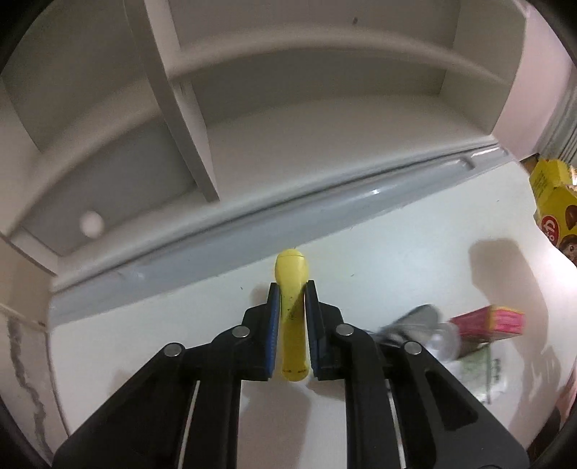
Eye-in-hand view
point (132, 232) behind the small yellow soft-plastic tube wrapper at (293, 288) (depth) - 0.07 meters
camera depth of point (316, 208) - 0.19 meters
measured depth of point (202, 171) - 0.17 meters
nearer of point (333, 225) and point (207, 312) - Point (207, 312)
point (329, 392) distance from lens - 0.12 meters
